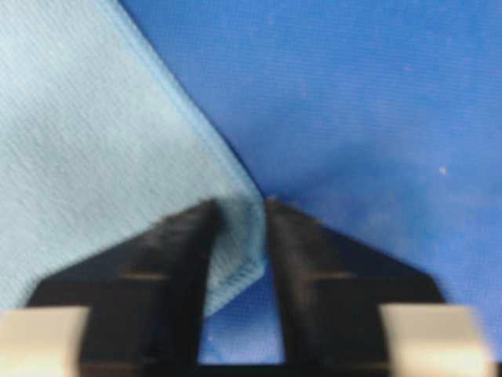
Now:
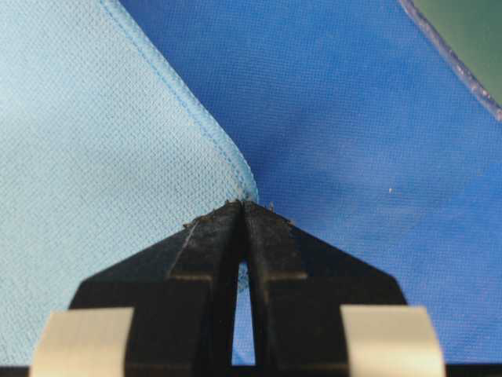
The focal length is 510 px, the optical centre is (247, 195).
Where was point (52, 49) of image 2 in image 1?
out of view
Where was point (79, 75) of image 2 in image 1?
out of view
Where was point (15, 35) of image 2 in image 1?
out of view
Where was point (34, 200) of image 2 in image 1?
out of view
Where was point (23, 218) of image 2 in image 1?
out of view
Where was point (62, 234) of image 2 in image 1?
out of view
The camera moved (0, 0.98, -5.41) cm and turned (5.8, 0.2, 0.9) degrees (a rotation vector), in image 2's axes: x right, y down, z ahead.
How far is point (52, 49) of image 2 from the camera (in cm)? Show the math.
Match in image 1: out of view, so can't triangulate
Depth by eye ≈ 18.0 cm
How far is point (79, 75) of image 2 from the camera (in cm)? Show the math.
Match in image 1: out of view, so can't triangulate
Depth by eye ≈ 18.0 cm
